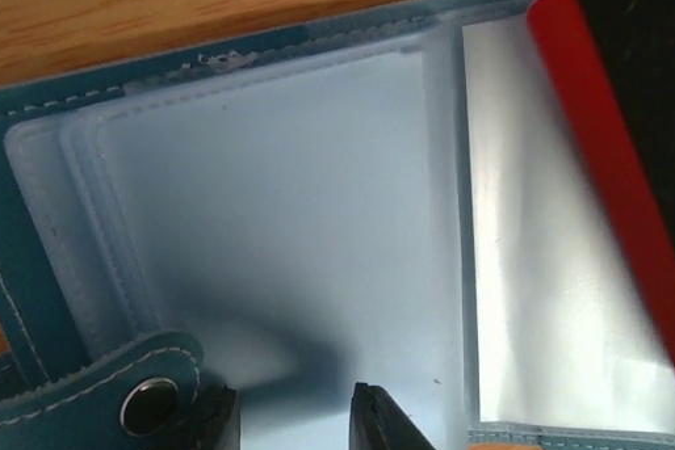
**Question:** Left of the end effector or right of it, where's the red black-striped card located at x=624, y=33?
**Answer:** From what I can see, right.

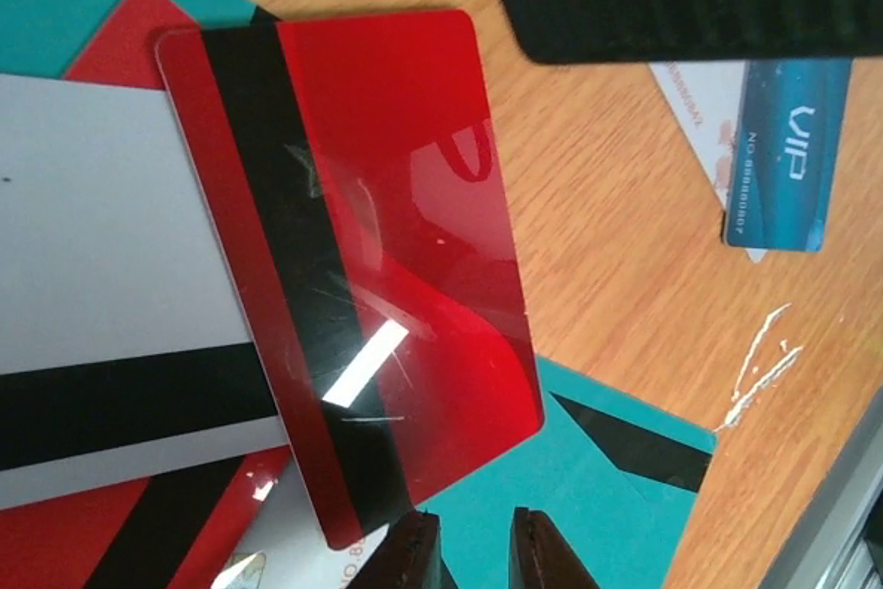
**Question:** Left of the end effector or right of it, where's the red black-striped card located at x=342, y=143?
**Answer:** From what I can see, left.

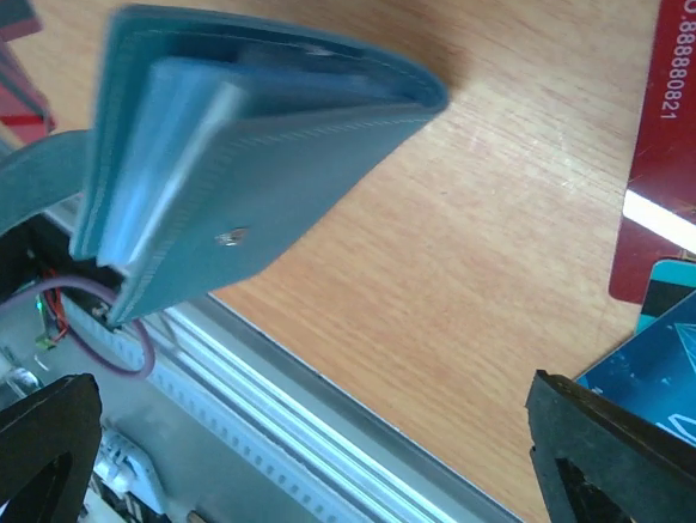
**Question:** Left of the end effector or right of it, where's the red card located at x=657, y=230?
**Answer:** From what I can see, right.

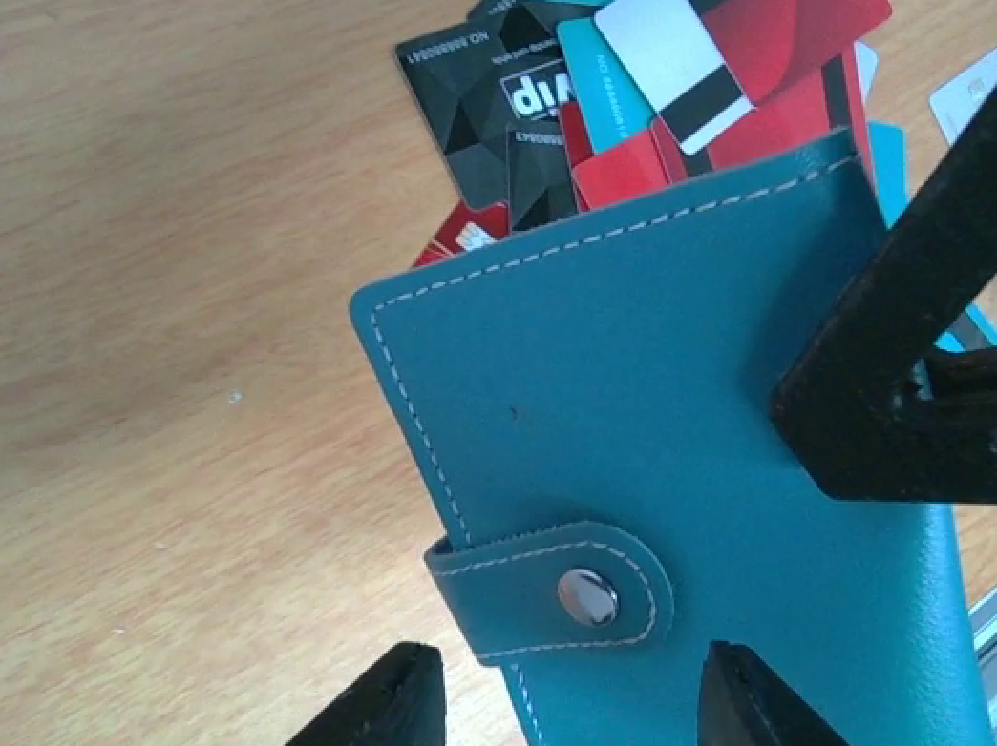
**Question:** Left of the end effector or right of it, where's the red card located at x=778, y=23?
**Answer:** From what I can see, right.

